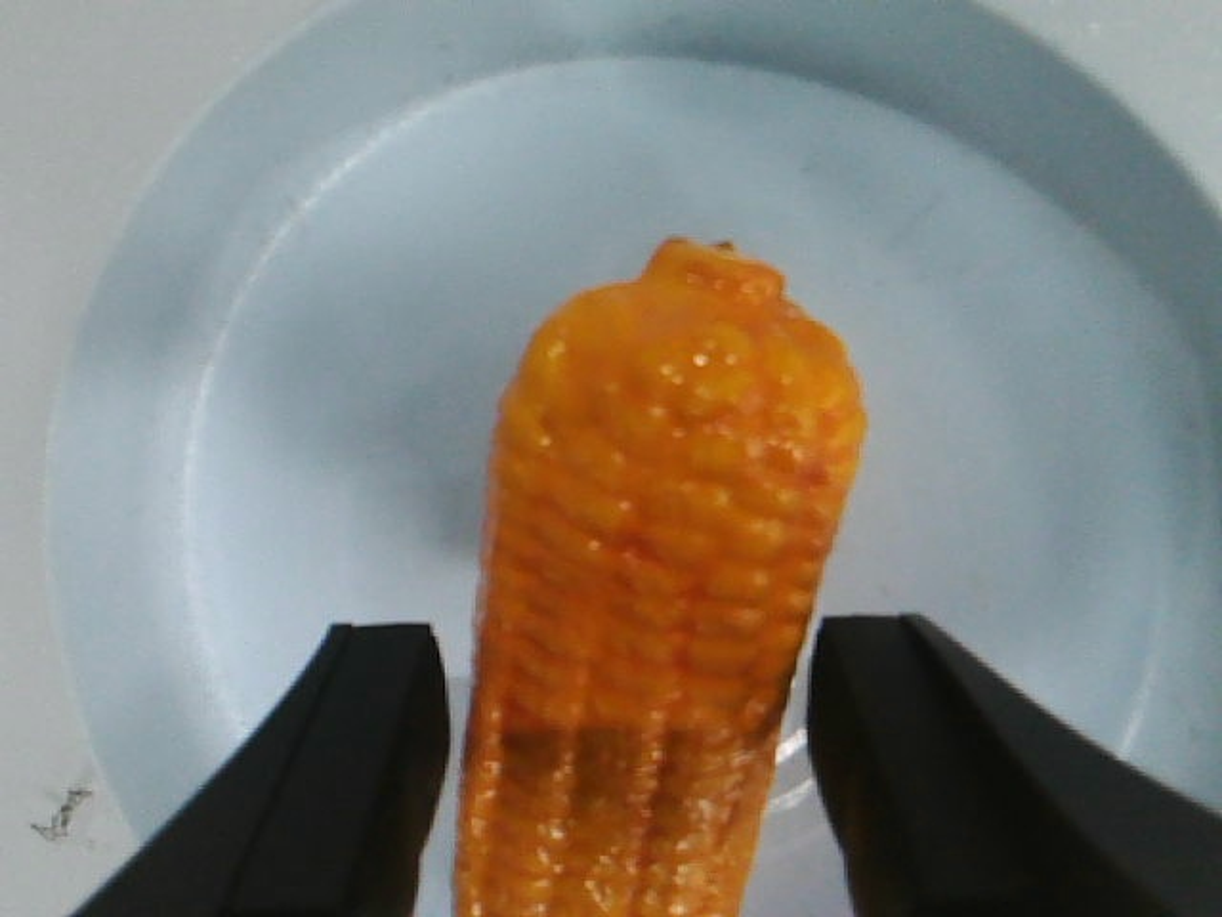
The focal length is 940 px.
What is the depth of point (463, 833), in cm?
12.4
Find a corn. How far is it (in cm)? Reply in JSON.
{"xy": [676, 444], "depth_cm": 9.9}
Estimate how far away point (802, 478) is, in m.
0.100
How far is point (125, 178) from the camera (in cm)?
15.3
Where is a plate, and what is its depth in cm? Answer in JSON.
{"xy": [337, 268], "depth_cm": 14.7}
